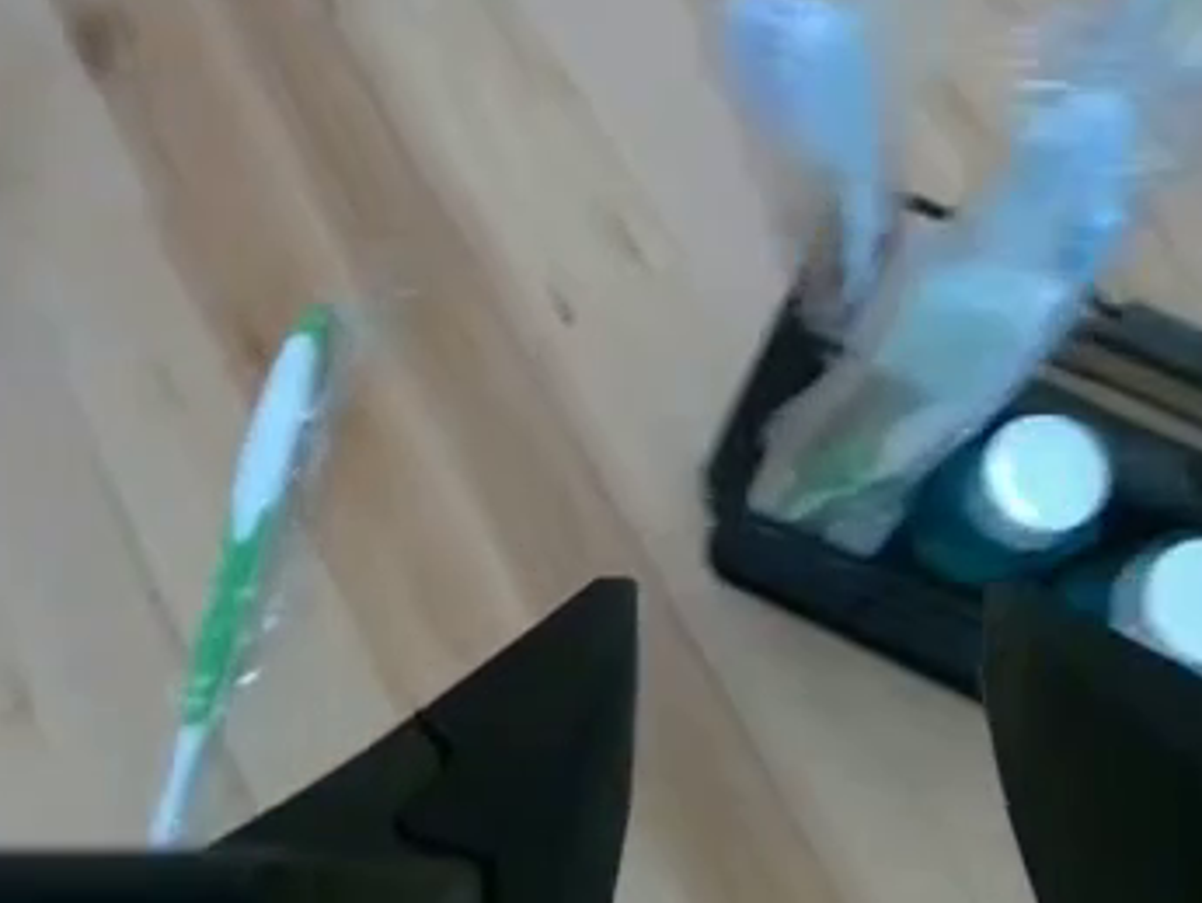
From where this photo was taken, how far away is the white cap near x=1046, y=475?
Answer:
21.0 cm
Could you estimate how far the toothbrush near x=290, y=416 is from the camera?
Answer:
31.7 cm
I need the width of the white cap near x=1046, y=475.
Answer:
2.3 cm
